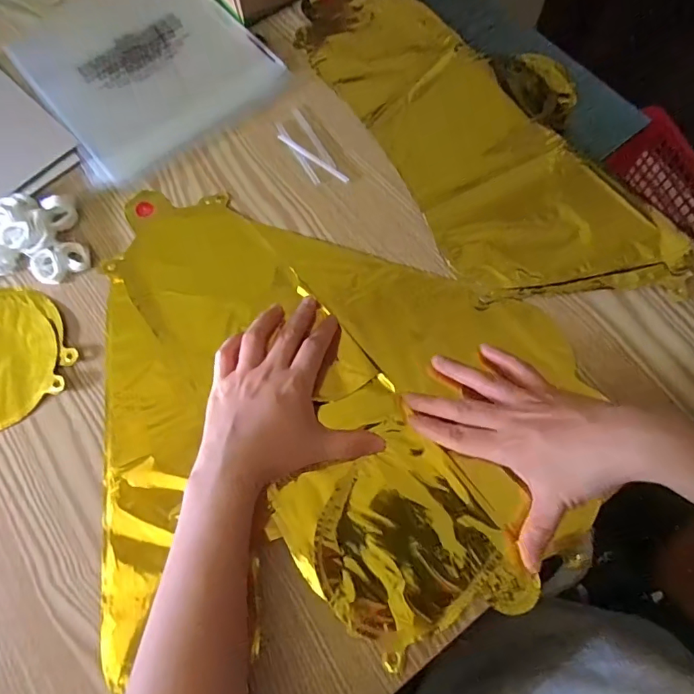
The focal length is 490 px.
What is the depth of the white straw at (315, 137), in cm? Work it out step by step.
Edge pixels: (296, 108), (332, 165)
Actual size ≈ 6.3 cm
Apparent size = √((332 - 296)² + (165 - 108)²) = 67 px
Depth = focal length · actual size / apparent size = 490 · 6.3 / 67 = 46.1 cm
